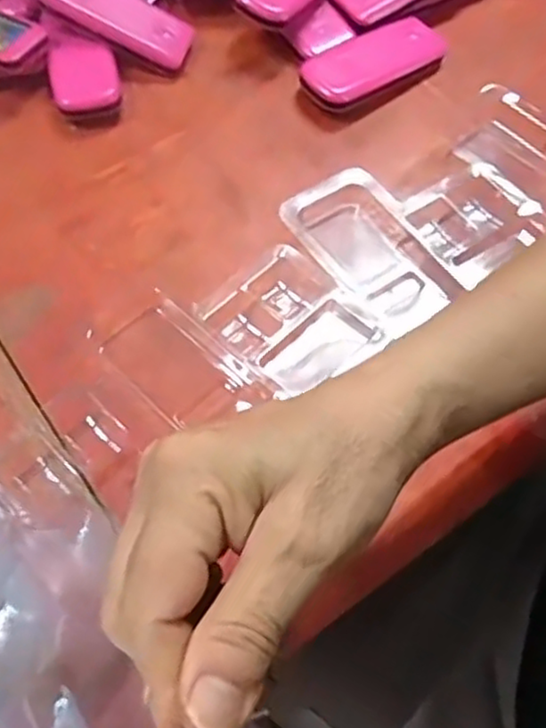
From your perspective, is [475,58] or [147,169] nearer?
[147,169]

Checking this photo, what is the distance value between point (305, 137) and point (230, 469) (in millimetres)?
328

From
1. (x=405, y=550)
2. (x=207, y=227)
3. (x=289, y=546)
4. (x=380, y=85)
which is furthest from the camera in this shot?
(x=380, y=85)

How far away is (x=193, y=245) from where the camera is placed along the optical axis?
1.370ft

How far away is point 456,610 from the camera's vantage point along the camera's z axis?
19.22 inches

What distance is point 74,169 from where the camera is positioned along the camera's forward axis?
0.435 meters

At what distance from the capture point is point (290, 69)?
48.0 cm

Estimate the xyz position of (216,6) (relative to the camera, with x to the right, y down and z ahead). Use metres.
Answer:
(-0.041, -0.260, 0.504)

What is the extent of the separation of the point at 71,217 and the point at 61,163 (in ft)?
0.145

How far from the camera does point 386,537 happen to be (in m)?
0.352

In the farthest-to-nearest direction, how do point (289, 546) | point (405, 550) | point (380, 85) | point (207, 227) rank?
point (380, 85) > point (207, 227) > point (405, 550) > point (289, 546)

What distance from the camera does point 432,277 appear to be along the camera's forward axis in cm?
41.0

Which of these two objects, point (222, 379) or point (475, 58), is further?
point (475, 58)

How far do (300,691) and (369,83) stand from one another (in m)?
0.428

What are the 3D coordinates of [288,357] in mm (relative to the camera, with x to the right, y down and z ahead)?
(8, -3, 383)

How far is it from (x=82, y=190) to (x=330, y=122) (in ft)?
0.558

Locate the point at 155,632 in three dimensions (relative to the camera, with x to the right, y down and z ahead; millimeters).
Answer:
(-31, 71, 181)

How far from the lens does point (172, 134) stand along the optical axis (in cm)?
45.1

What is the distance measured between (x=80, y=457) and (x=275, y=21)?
0.310 metres

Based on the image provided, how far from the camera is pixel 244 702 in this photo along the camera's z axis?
0.586 ft

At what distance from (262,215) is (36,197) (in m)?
0.141

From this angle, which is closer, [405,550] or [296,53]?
[405,550]

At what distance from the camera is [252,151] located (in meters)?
0.452
